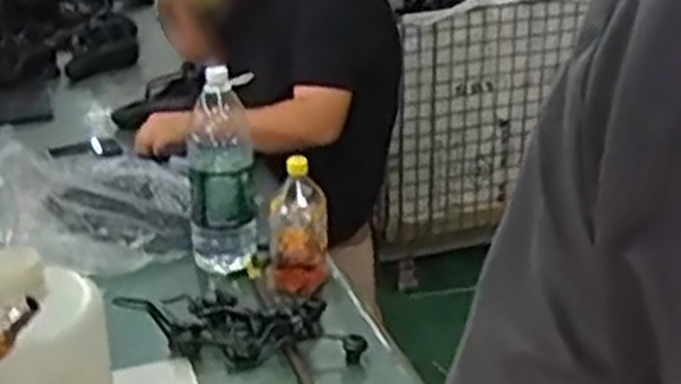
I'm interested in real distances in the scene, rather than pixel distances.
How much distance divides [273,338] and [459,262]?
151.5 centimetres

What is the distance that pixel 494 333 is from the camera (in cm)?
35.6

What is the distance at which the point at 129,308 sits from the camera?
1.223m

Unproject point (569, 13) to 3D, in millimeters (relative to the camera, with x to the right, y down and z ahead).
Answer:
(615, -481, 2573)

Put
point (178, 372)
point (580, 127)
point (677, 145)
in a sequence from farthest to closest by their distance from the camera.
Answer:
point (178, 372)
point (580, 127)
point (677, 145)

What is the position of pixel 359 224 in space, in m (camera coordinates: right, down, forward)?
(0.041, 0.072, 2.063)

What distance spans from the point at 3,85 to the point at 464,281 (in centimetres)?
135.4

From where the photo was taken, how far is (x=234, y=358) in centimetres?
123.0

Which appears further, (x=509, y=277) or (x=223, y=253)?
(x=223, y=253)

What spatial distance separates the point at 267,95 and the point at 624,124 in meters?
1.552

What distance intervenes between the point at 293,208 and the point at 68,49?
55.40 inches

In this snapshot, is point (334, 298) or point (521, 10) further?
point (521, 10)

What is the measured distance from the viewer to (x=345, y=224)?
6.599 feet

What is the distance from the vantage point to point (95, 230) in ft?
4.854

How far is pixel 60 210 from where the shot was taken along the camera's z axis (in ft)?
4.817

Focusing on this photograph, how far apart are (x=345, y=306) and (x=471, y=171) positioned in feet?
4.483

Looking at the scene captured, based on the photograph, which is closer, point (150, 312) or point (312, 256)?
point (150, 312)

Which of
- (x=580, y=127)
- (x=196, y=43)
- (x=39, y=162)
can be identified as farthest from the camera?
(x=196, y=43)

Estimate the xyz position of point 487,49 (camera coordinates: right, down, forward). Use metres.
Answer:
(0.391, -0.380, 2.539)

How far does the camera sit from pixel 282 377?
3.935ft

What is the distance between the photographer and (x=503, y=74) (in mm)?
2573

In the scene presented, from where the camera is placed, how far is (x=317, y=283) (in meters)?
1.394

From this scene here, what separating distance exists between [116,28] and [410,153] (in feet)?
2.905
